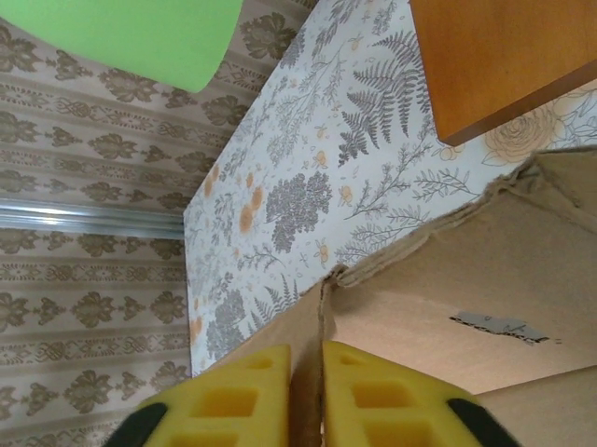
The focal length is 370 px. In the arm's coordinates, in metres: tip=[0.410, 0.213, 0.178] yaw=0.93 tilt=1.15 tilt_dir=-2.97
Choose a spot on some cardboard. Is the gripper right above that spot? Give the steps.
Cardboard: pixel (409, 320)
Going straight down, the gripper lands at: (539, 337)
Error right in the image ≈ -0.017 m
Error up in the image ≈ 0.009 m
Image right, in the arm's axes = (cos(yaw), sin(yaw)) = (cos(0.93), sin(0.93)) = (0.598, 0.802)
Image up, in the arm's axes = (-sin(yaw), cos(yaw)) = (-0.802, 0.598)
Move = error right * image right + error up * image up = -0.017 * (0.598, 0.802) + 0.009 * (-0.802, 0.598) = (-0.017, -0.008) m
Target = tip + move = (0.410, 0.213) + (-0.017, -0.008) = (0.393, 0.205) m
Length of the move = sqrt((-0.017)^2 + (-0.008)^2) = 0.019 m
Lined up (within 0.02 m)? 0.019 < 0.02, so yes
